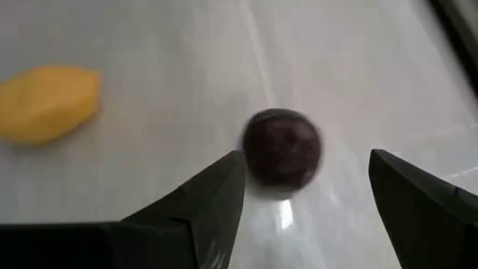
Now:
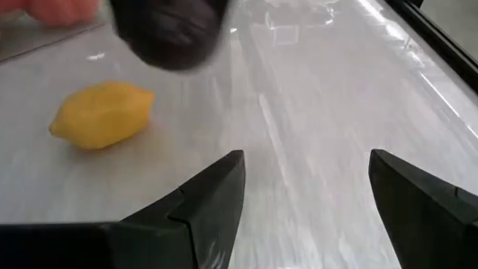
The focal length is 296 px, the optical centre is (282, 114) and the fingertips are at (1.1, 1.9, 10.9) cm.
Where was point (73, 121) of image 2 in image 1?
[6, 124]
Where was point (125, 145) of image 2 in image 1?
[72, 136]
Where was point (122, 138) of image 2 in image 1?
[67, 131]
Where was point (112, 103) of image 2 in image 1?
[48, 101]
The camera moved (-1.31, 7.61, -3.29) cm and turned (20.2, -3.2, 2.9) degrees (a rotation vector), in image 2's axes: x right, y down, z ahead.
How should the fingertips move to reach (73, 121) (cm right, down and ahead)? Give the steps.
Same point in image 1: (6, 124)
Lens distortion: small
Without the rotation = (6, 124) rotated by (-20.2, 3.2, -2.9) degrees = (17, 246)
Disparity in y = 246 - 121 = 125 px
Pixels from centre = 246 - 114 = 132 px
Depth = (focal length · move down - pixels from centre · move ahead) / disparity = (296 · 7.61 - 132 · (-3.29)) / 125 = (2252.56 - (-434.28)) / 125 = 2686.84 / 125 = 21.5 cm
Right of the camera ≈ -15.4 cm
Down from the camera ≈ 0.5 cm
From the fingertips = (right, down, depth) - fingertips = (-15.4, 0.5, 21.5) - (1.1, 1.9, 10.9) = (-16.5, -1.4, 10.6) cm
Between the fingers? no
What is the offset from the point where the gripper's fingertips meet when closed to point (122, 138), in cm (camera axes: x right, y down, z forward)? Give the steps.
Same point in image 1: (67, 131)
Lens distortion: small
Without the rotation = (67, 131) rotated by (-20.2, 3.2, -2.9) degrees = (77, 251)
Disparity in y = 251 - 138 = 113 px
Pixels from centre = 251 - 114 = 137 px
Depth = (focal length · move down - pixels from centre · move ahead) / disparity = (296 · 7.61 - 137 · (-3.29)) / 113 = (2252.56 - (-450.73)) / 113 = 2703.29 / 113 = 23.9 cm
Right of the camera = (x - centre x) · depth / focal length = (122 - 282) · 23.9 / 296 = -12.9 cm
Down from the camera = (y - centre y) · depth / focal length = (138 - 114) · 23.9 / 296 = 1.9 cm
From the fingertips = (right, down, depth) - fingertips = (-12.9, 1.9, 23.9) - (1.1, 1.9, 10.9) = (-14.0, 0.0, 13.0) cm
Between the fingers? no
